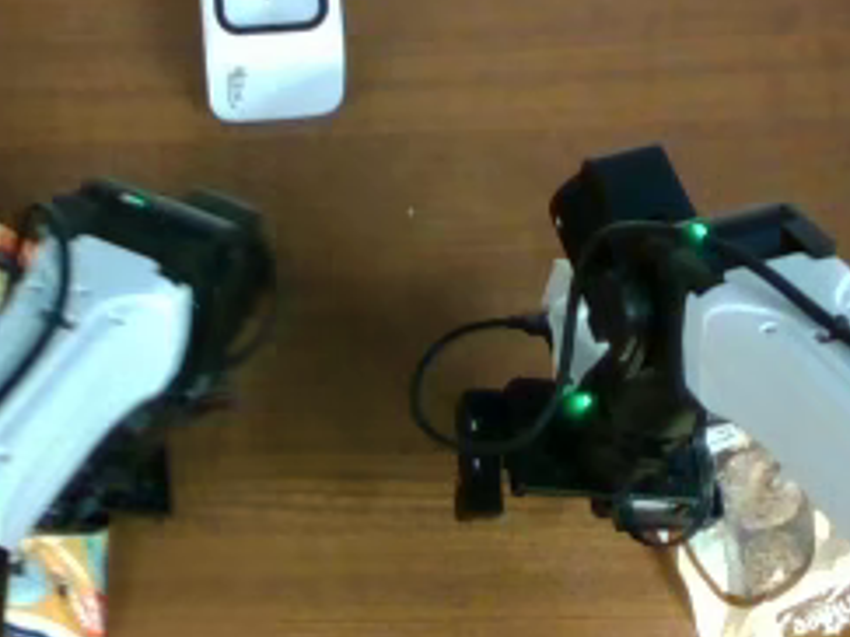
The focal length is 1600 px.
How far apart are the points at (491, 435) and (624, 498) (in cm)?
7.5
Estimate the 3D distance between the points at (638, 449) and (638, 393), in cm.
4.1
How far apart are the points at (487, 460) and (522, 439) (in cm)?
2.4
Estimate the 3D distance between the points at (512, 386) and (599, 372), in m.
0.055
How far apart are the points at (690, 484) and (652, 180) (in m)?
0.167
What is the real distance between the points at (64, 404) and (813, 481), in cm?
27.5
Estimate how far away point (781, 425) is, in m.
0.600
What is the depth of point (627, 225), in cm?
73.0
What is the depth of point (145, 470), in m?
0.825
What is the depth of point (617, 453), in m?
0.777
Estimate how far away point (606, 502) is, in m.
0.819
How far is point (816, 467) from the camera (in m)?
0.579
